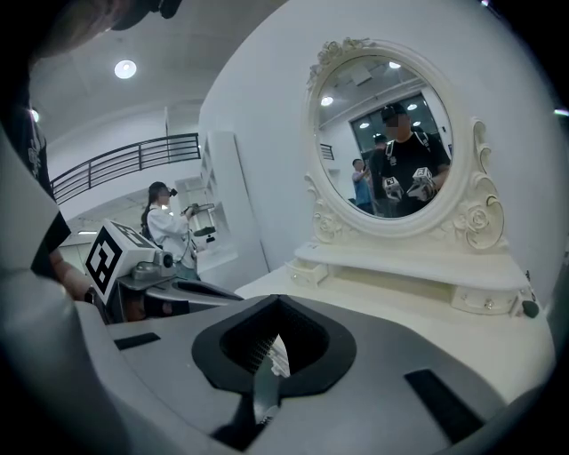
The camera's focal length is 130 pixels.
The spot at pixel (286, 220) and the spot at pixel (243, 190): which one is nearer to the camera?
Options: the spot at pixel (286, 220) | the spot at pixel (243, 190)
the spot at pixel (286, 220)
Depth estimate for the spot at pixel (185, 175), please.
Options: 477.3 inches | 174.7 inches | 288.8 inches | 105.7 inches
105.7 inches
What's the distance between the spot at pixel (250, 232) and the spot at pixel (243, 190)?
Options: 8.2 inches | 15.0 inches
15.0 inches
How far is the spot at pixel (286, 220) away from the spot at pixel (401, 161)?
Options: 14.2 inches | 25.6 inches
25.6 inches
The spot at pixel (401, 161) and the spot at pixel (255, 192): which of them is farther from the lens?
Options: the spot at pixel (401, 161) | the spot at pixel (255, 192)
the spot at pixel (255, 192)
Estimate the real-world distance between the spot at pixel (185, 175) and the spot at pixel (181, 139).
Options: 46.8 inches | 25.3 inches
46.8 inches
Can you tell me which is farther away, the spot at pixel (181, 139) or the spot at pixel (250, 232)?
Options: the spot at pixel (250, 232) | the spot at pixel (181, 139)
the spot at pixel (181, 139)
